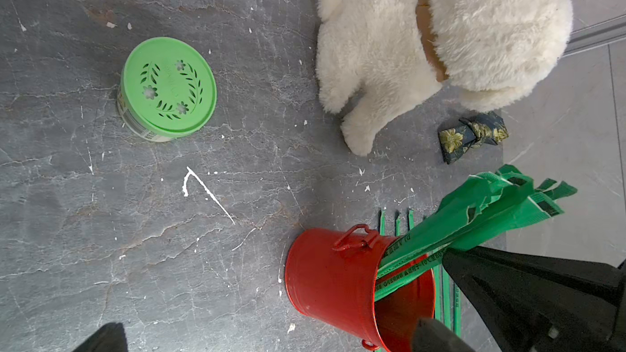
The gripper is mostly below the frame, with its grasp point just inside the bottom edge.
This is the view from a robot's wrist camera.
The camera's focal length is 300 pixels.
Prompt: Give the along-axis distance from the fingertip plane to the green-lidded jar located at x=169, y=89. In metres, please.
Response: 0.158

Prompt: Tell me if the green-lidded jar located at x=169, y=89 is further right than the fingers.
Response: nope

